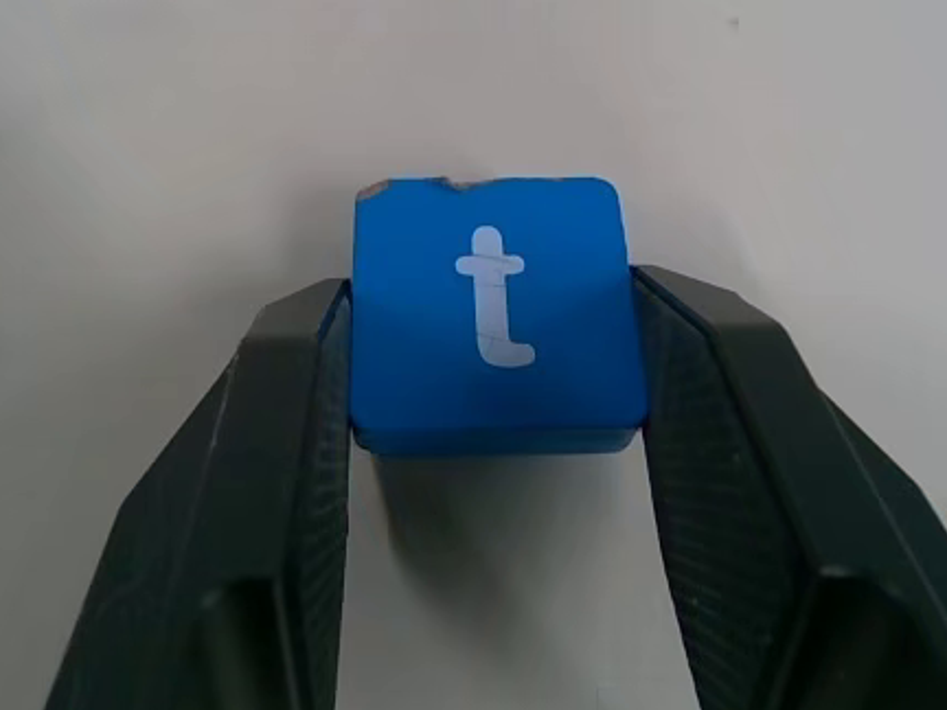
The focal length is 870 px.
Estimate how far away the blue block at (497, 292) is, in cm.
10.0
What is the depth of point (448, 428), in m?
0.088
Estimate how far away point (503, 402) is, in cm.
9.0
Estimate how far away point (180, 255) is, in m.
0.115
